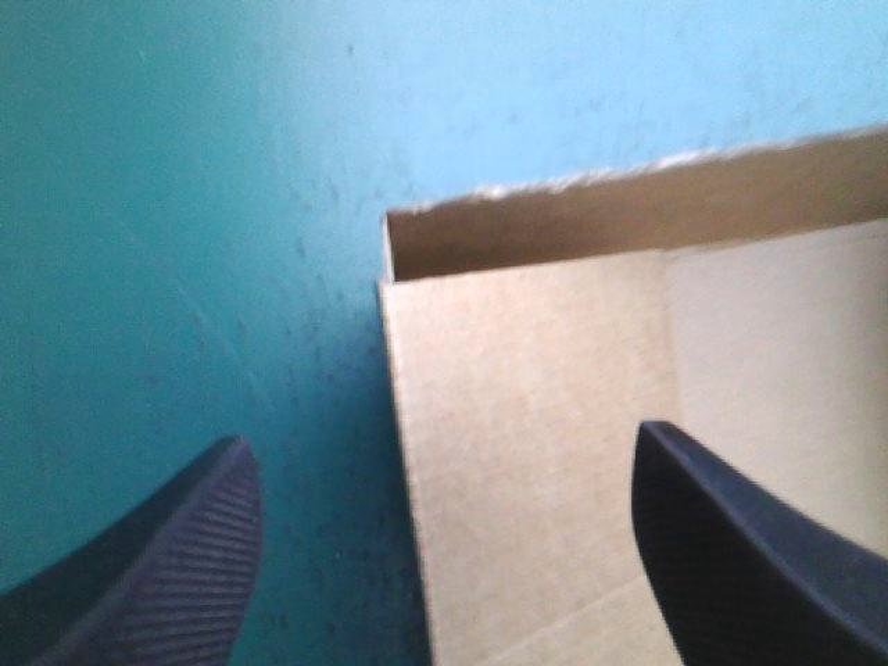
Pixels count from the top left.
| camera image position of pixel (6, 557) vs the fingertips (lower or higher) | lower |
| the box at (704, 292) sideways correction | 0.11m to the right |
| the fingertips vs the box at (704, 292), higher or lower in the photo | lower |
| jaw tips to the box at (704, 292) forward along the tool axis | 0.16m |
